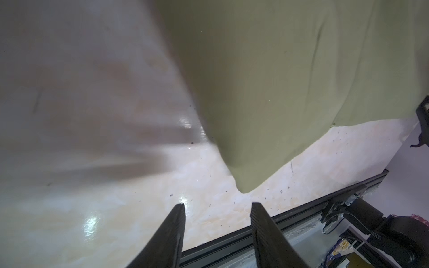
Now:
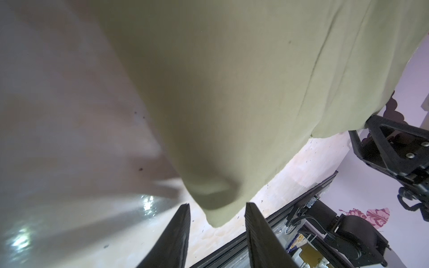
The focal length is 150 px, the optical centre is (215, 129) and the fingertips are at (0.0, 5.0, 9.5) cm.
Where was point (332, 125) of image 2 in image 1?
[357, 113]
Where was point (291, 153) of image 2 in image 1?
[310, 138]
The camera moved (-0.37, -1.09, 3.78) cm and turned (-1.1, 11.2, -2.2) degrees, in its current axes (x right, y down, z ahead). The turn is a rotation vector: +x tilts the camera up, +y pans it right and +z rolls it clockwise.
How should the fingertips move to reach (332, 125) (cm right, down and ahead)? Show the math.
Match in image 1: (357, 113)
Lens distortion: small
With the camera's turn undone = (357, 113) rotated by (1.1, -11.2, 2.2) degrees = (310, 117)
Parallax in x = 310 − 332 = -22 px
Pixels from centre = 310 − 215 = 95 px
Depth = (focal length × move right − pixels from centre × move ahead) ÷ parallax = (150 × (-0.37) − 95 × 3.78) ÷ (-22) = (-55.5 − 359.1) ÷ (-22) = -414.6 ÷ (-22) = 18.8 cm
Right of the camera = (x − centre x) × depth ÷ focal length = (332 − 215) × 18.8 ÷ 150 = 14.7 cm
Down from the camera = (y − centre y) × depth ÷ focal length = (125 − 129) × 18.8 ÷ 150 = -0.5 cm
Offset = (right, down, depth) − fingertips = (14.7, -0.5, 18.8) − (0.0, 5.0, 9.5) = (14.7, -5.5, 9.3) cm
Between the fingers? no
